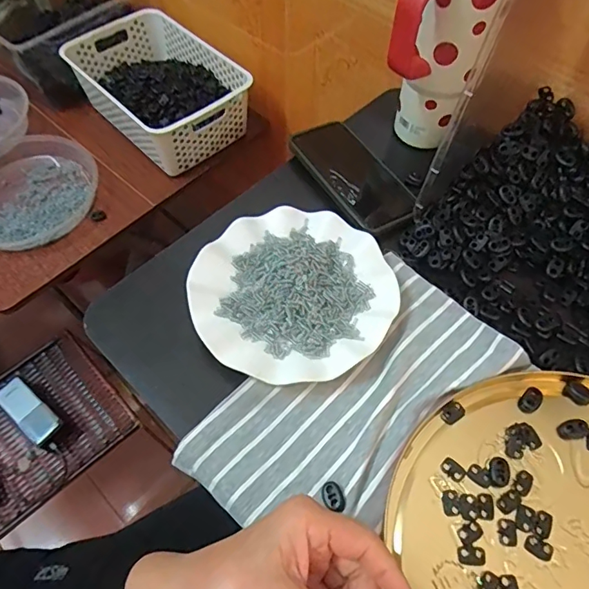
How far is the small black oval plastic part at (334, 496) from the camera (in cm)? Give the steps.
Edges: (328, 481), (338, 512)
Actual size ≈ 2.5 cm
Apparent size = √((338 - 328)² + (512 - 481)²) = 33 px
Focal length ≈ 470 px
Distance from the camera = focal length · actual size / apparent size = 470 · 2.5 / 33 = 35.6 cm
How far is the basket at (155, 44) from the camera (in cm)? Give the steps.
Edges: (97, 28), (228, 146)
Actual size ≈ 31.5 cm
Apparent size = √((228 - 97)² + (146 - 28)²) = 176 px
Distance from the camera = focal length · actual size / apparent size = 470 · 31.5 / 176 = 84.1 cm
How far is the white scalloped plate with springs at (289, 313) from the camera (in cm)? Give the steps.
Edges: (186, 295), (400, 295)
Actual size ≈ 20.0 cm
Apparent size = 400 - 186 = 214 px
Distance from the camera = focal length · actual size / apparent size = 470 · 20.0 / 214 = 43.9 cm
